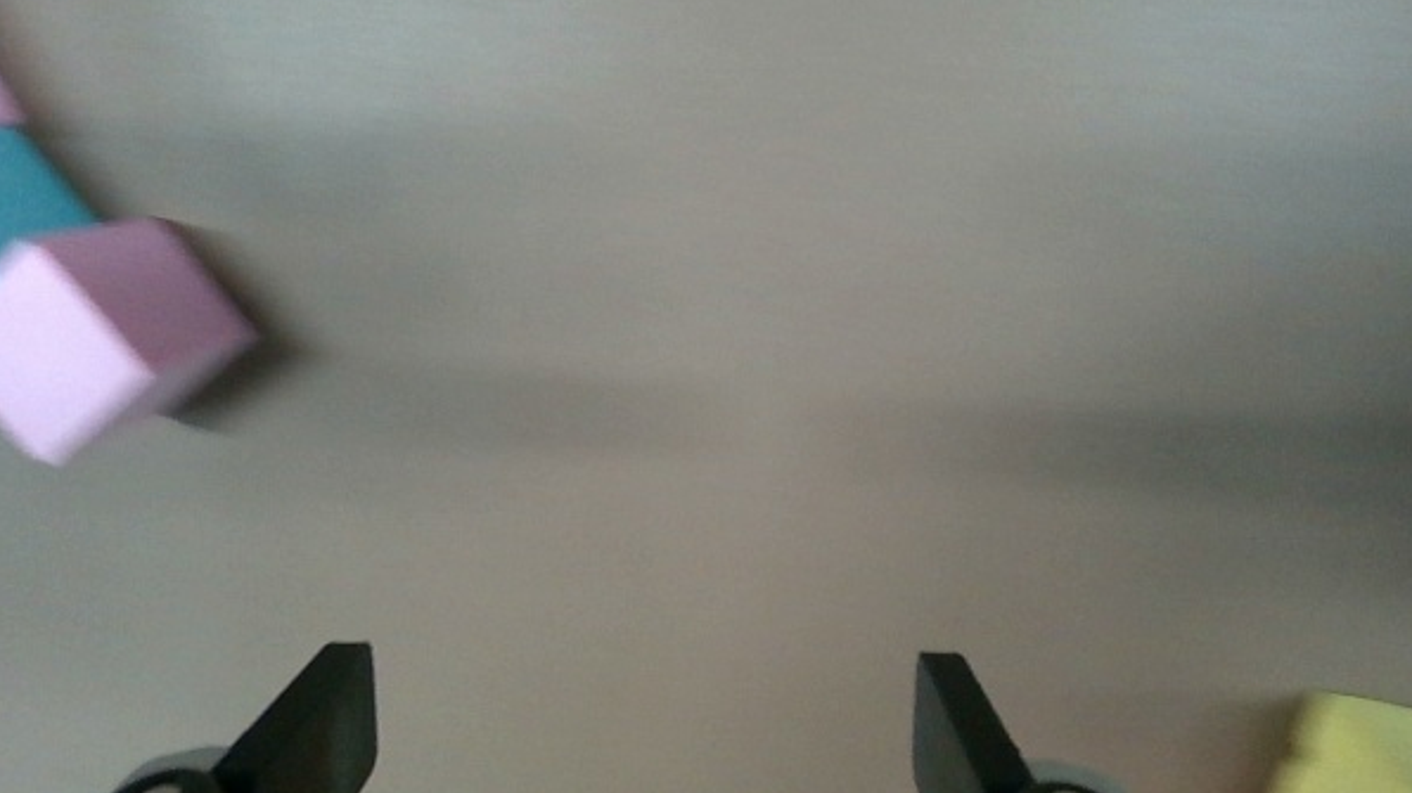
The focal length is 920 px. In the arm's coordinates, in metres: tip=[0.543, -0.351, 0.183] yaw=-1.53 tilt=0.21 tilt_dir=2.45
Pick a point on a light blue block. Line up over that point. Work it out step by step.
Light blue block: pixel (3, 192)
Spot straight below the gripper: (746, 393)
Error right in the picture ≈ -0.276 m
Error up in the picture ≈ 0.081 m
Picture right, in the arm's axes = (cos(yaw), sin(yaw)) = (cos(-1.53), sin(-1.53)) = (0.041, -0.999)
Picture up, in the arm's axes = (-sin(yaw), cos(yaw)) = (0.999, 0.041)
Move = error right × picture right + error up × picture up = -0.276 × (0.041, -0.999) + 0.081 × (0.999, 0.041) = (0.070, 0.279) m
Target = tip + move = (0.543, -0.351) + (0.070, 0.279) = (0.613, -0.072) m
Length of the move = √(0.070² + 0.279²) = 0.288 m
Lined up to begin with (within 0.02 m)? 0.288 ≥ 0.02, so no
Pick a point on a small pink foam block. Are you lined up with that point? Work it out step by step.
Small pink foam block: pixel (93, 327)
Spot straight below the gripper: (746, 393)
Error right in the picture ≈ -0.218 m
Error up in the picture ≈ 0.037 m
Picture right, in the arm's axes = (cos(yaw), sin(yaw)) = (cos(-1.53), sin(-1.53)) = (0.041, -0.999)
Picture up, in the arm's axes = (-sin(yaw), cos(yaw)) = (0.999, 0.041)
Move = error right × picture right + error up × picture up = -0.218 × (0.041, -0.999) + 0.037 × (0.999, 0.041) = (0.028, 0.219) m
Target = tip + move = (0.543, -0.351) + (0.028, 0.219) = (0.571, -0.132) m
Length of the move = √(0.028² + 0.219²) = 0.221 m
Lined up (within 0.02 m)? 0.221 ≥ 0.02, so no
